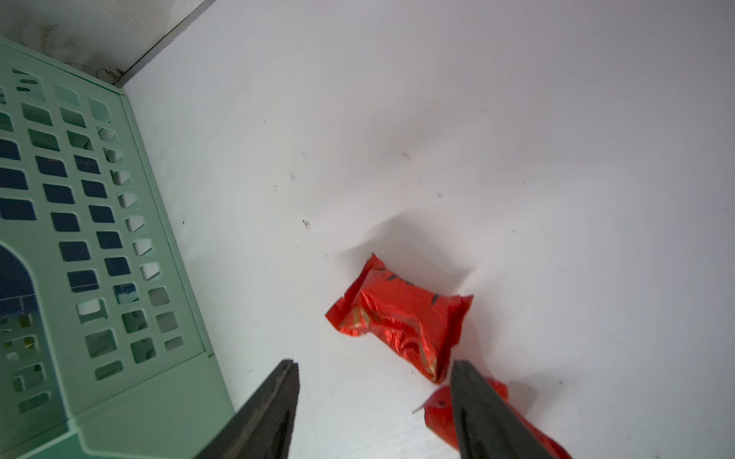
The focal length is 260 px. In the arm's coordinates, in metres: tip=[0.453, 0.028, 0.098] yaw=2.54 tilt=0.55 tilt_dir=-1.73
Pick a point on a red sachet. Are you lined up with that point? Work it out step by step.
Red sachet: pixel (414, 319)
Spot straight below the gripper: (392, 326)
Gap right in the image ≈ 0.013 m
Gap up in the image ≈ 0.008 m
Image right, in the arm's axes = (cos(yaw), sin(yaw)) = (cos(2.54), sin(2.54)) = (-0.824, 0.566)
Image up, in the arm's axes = (-sin(yaw), cos(yaw)) = (-0.566, -0.824)
Move = gap right × image right + gap up × image up = 0.013 × (-0.824, 0.566) + 0.008 × (-0.566, -0.824) = (-0.015, 0.001) m
New position = tip + move = (0.453, 0.028) + (-0.015, 0.001) = (0.438, 0.029) m
Length of the move = √((-0.015)² + 0.001²) = 0.015 m
Lined up (within 0.02 m)? 0.015 < 0.02, so yes
